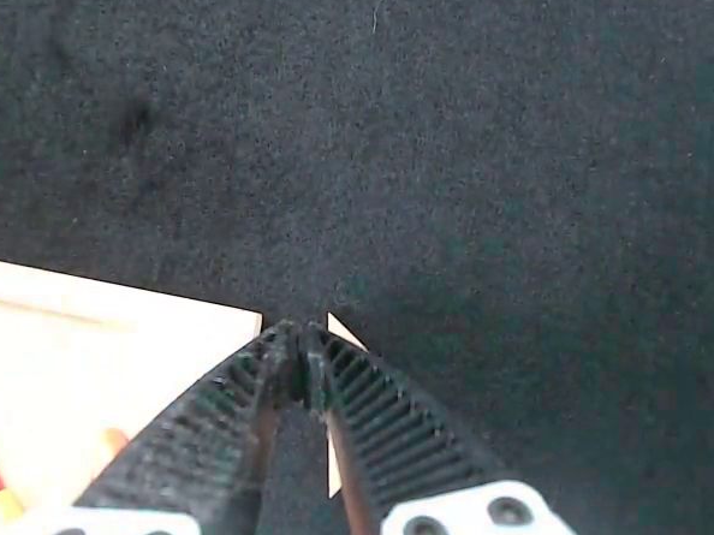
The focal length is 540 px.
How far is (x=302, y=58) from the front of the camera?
0.16 meters

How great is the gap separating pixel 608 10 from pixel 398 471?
0.15 meters

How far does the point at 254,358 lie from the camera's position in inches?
4.61

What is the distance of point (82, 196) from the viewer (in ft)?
0.52

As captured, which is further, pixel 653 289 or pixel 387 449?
pixel 653 289

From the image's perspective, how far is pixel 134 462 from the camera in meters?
0.09

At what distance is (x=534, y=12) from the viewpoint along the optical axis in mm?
165

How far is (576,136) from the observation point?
16.1cm

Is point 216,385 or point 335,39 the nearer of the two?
point 216,385

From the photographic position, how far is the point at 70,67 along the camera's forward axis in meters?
0.16

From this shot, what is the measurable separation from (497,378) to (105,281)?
0.12 meters

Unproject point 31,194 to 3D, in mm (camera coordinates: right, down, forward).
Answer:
(-96, -22, 160)

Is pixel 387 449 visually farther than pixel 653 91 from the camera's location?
No

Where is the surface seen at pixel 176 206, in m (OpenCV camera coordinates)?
(-0.053, -0.018, 0.159)

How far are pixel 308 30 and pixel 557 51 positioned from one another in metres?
0.07

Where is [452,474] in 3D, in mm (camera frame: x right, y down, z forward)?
(15, 33, 87)

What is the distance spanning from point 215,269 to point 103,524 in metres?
0.09

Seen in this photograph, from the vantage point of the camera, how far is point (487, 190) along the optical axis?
0.16 m

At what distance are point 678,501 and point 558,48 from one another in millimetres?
131

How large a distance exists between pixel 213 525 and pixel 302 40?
5.42 inches

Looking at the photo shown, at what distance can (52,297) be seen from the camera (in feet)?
0.50
